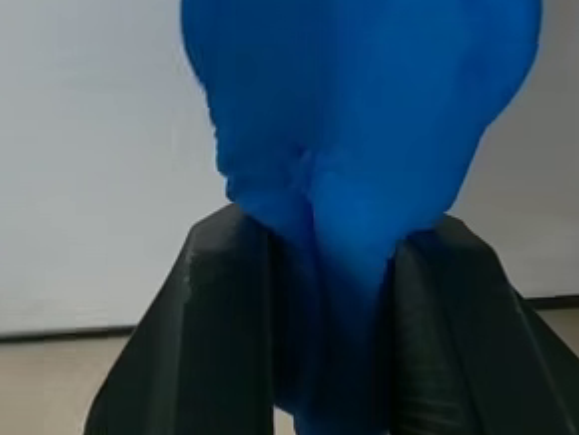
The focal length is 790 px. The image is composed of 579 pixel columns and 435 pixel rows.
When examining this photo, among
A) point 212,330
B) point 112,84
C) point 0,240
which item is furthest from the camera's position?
point 0,240

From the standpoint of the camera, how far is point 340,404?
87mm

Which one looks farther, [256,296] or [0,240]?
[0,240]

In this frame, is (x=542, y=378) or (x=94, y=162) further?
(x=94, y=162)

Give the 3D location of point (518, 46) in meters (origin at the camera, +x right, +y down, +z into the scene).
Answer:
(0.022, -0.017, 0.078)

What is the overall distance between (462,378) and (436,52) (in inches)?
1.20

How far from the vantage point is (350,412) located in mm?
87

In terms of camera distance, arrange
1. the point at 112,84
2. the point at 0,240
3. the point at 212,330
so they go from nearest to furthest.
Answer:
the point at 212,330 < the point at 112,84 < the point at 0,240

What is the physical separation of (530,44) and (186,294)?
0.136ft

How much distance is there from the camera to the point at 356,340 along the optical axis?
0.09 metres

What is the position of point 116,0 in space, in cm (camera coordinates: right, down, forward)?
(-2.1, -2.6, 9.3)

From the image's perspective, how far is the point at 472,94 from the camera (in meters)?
0.08

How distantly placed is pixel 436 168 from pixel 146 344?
0.03 meters

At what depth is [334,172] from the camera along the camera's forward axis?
0.08 metres

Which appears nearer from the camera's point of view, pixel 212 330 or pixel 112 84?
pixel 212 330

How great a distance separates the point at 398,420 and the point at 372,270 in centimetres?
1.5

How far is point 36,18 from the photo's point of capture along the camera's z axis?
3.77 inches

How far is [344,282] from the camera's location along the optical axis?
0.08 metres

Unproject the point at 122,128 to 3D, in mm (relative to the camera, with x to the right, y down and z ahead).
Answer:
(-25, -13, 115)

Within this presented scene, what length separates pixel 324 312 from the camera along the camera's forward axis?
0.08 m

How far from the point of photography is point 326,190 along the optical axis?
0.265 feet
